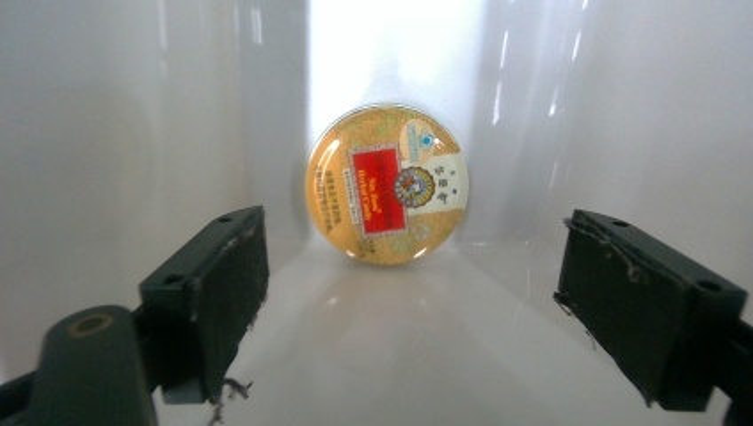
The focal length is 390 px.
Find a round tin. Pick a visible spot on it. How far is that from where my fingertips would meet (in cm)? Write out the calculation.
Where the fingertips would meet: at (406, 235), depth ≈ 11.2 cm
Round tin: at (388, 183), depth ≈ 16.2 cm
Forward = object depth − fingertip depth = 16.2 − 11.2 = 5.0 cm
Right of the fingertips ≈ -0.4 cm
Down from the fingertips ≈ -1.9 cm
Straight-line distance = √(forward² + right² + down²) = √(5.0² + (-0.4)² + (-1.9)²) = 5.4 cm
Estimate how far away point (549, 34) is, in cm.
17.4
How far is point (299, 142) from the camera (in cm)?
18.7
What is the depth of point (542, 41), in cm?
17.5
